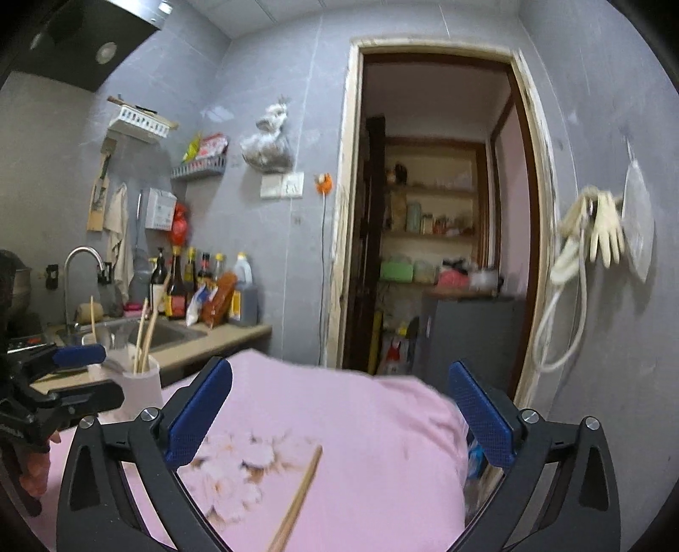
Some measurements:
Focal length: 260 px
Depth comparison between the point at <332, 79> and the point at <366, 219>: which is farther?
point at <366, 219>

From the camera's viewpoint, is the point at <315, 121> closer in than the point at <530, 328>?
No

For this image, determine the depth of the point at <388, 470>. Measure in cm. Digits only.
25

